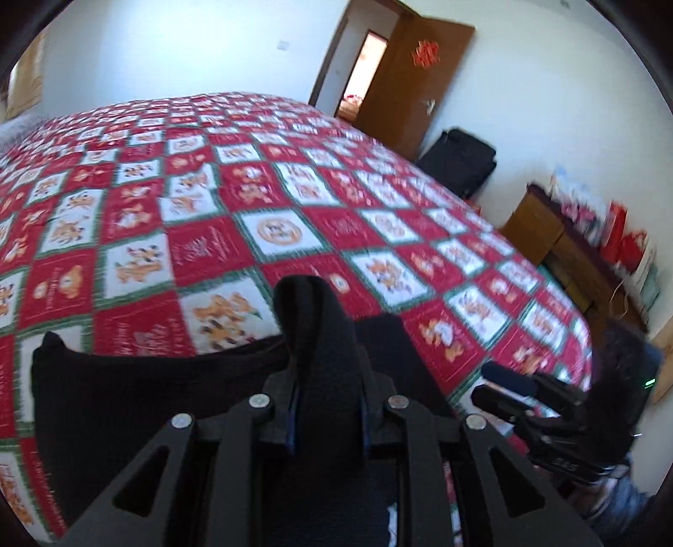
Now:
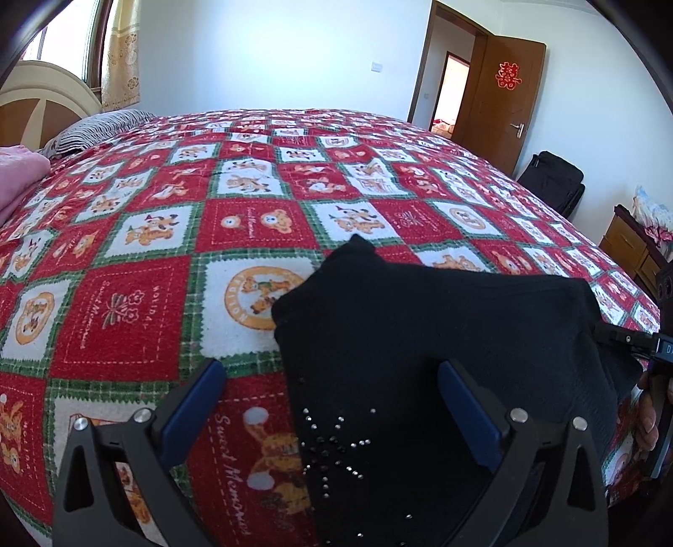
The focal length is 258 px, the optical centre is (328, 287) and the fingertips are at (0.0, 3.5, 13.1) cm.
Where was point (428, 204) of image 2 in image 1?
[234, 220]
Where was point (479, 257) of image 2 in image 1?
[261, 290]
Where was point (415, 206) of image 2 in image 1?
[216, 227]
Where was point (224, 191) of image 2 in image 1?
[46, 247]
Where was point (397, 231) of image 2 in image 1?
[176, 270]
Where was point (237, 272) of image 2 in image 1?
[34, 349]
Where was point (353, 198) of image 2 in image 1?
[150, 231]
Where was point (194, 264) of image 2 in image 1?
[17, 342]
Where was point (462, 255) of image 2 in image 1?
[237, 292]
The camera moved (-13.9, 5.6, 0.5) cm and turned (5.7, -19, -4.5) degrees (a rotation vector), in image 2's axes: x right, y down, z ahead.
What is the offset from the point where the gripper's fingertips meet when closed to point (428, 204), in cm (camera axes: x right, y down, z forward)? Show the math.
In image 1: (234, 220)
Lens distortion: too large to triangulate
Depth by eye ≈ 31.3 cm
Right of the camera ≈ 13.2 cm
Down from the camera ≈ -11.0 cm
From the fingertips = (right, down, depth) - fingertips = (13.2, -11.0, 31.3) - (0.0, 3.5, 13.1) = (13.2, -14.5, 18.2) cm
Between the fingers? no
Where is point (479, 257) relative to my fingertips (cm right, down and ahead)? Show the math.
In image 1: (261, 290)
Lens distortion: too large to triangulate
Depth by eye ≈ 23.3 cm
Right of the camera ≈ 15.5 cm
Down from the camera ≈ -3.0 cm
From the fingertips = (right, down, depth) - fingertips = (15.5, -3.0, 23.3) - (0.0, 3.5, 13.1) = (15.5, -6.5, 10.2) cm
Between the fingers? no
